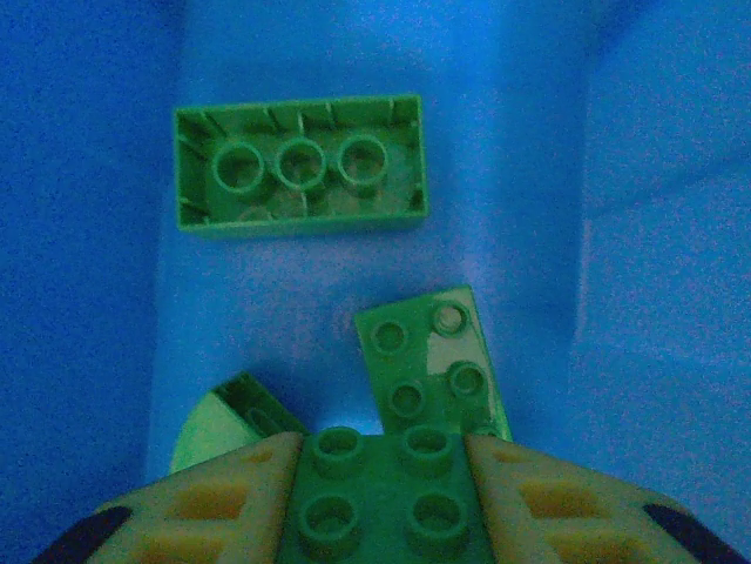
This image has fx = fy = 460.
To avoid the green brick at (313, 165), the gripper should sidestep right.
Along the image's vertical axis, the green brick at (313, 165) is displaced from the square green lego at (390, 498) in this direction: up.
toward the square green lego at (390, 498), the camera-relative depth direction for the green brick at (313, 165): closer
